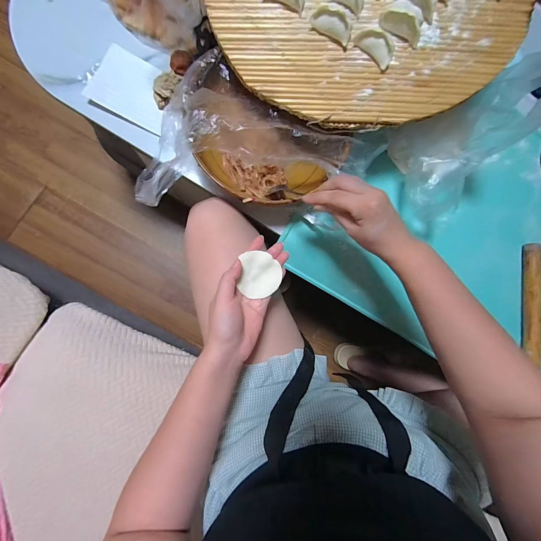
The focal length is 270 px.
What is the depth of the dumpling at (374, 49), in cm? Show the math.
Endpoints: (357, 33), (390, 63)
Real size ≈ 5.8 cm
Apparent size = √((390 − 357)² + (63 − 33)²) = 45 px
Distance = focal length × real size ÷ apparent size = 270 × 5.8 ÷ 45 = 34.8 cm
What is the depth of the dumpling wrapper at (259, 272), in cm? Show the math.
Endpoints: (259, 250), (259, 299)
Real size ≈ 6.3 cm
Apparent size = 299 − 250 = 49 px
Distance = focal length × real size ÷ apparent size = 270 × 6.3 ÷ 49 = 34.7 cm
